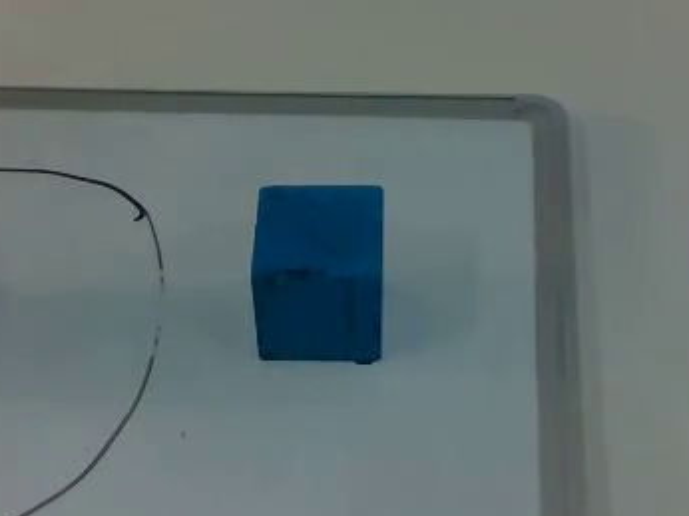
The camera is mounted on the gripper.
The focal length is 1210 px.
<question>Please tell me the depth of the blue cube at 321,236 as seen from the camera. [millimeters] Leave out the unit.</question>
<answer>459</answer>
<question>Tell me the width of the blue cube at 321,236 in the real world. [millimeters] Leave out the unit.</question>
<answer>48</answer>
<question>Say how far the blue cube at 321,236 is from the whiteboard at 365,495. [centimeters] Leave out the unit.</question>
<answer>9.9</answer>
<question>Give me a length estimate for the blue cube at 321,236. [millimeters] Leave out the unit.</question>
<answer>68</answer>
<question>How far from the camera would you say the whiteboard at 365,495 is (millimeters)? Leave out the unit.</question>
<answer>443</answer>
